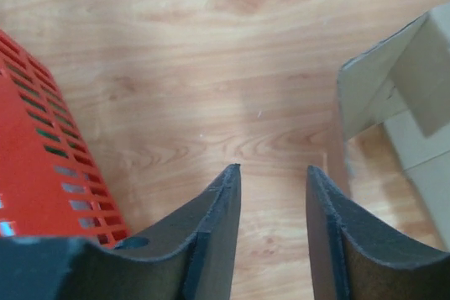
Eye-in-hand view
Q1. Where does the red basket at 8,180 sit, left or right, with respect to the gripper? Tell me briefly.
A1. Left, I think.

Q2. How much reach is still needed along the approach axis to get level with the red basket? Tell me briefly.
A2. Around 18 millimeters forward.

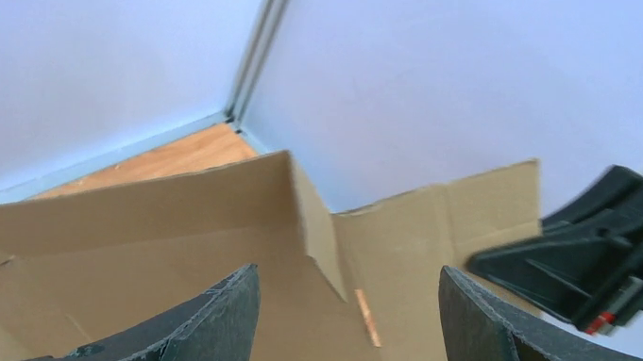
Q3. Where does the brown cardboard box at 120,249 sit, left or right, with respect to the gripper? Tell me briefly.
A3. Left, I think.

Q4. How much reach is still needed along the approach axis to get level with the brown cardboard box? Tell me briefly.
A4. Around 73 millimeters forward.

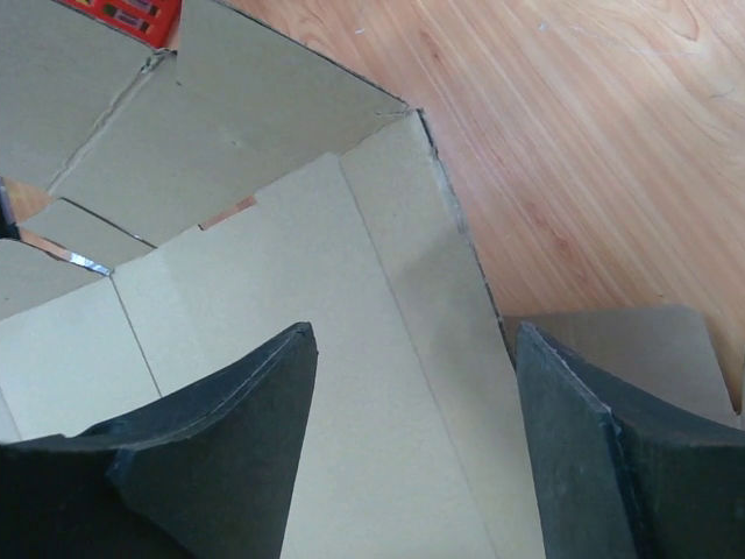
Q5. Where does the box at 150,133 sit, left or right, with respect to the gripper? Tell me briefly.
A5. Left, I think.

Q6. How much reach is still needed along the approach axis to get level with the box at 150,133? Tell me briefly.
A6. Around 84 millimeters forward.

